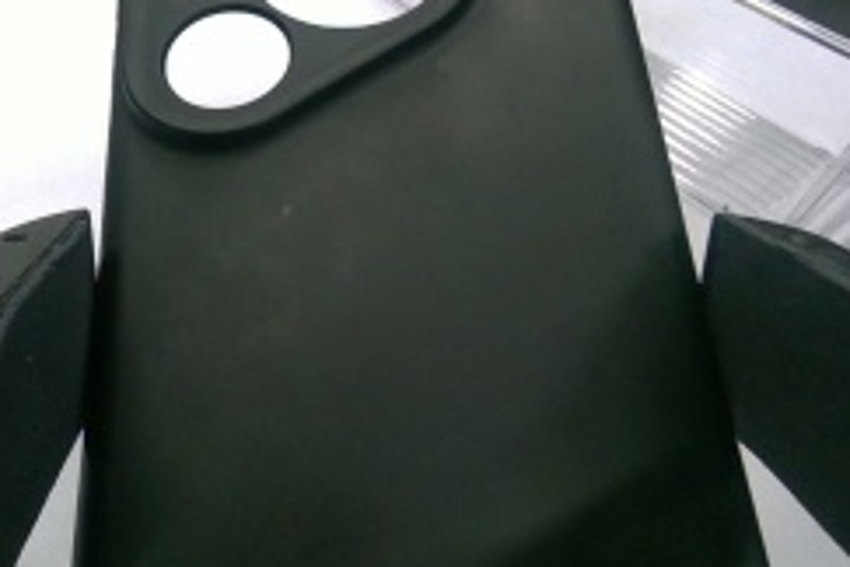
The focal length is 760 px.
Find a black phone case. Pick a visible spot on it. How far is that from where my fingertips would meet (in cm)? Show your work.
Where the fingertips would meet: at (386, 258), depth ≈ 11.2 cm
Black phone case: at (414, 474), depth ≈ 8.5 cm
Ahead = object depth - fingertip depth = 8.5 - 11.2 = -2.7 cm
Right of the fingertips ≈ 0.1 cm
Down from the fingertips ≈ 2.4 cm
Distance = √(ahead² + right² + down²) = √((-2.7)² + 0.1² + 2.4²) = 3.6 cm
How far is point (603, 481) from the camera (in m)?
0.083
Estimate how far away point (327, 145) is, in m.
0.099
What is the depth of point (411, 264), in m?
0.093
